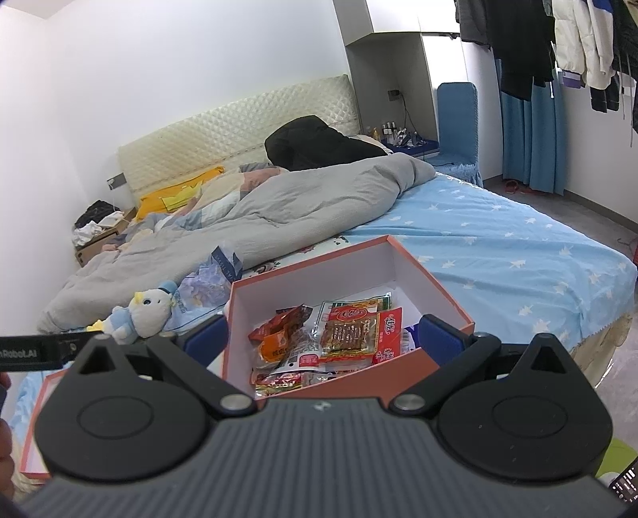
Prompt: Which of these two is further from the camera: the surface at (331, 255), the surface at (294, 126)?
Response: the surface at (294, 126)

Prompt: Can you tell me whether the surface at (168, 163) or the surface at (455, 101) is closer to the camera?
Response: the surface at (455, 101)

Prompt: Who's farther from the camera here, the surface at (419, 278) or the surface at (198, 121)?
Response: the surface at (198, 121)

Prompt: I'd like the distance from the camera to the surface at (410, 275). (Unit: m)
Response: ~0.53 metres

Prompt: Straight-line distance, the surface at (168, 163) to the surface at (455, 101) in m?
Response: ~2.00 metres

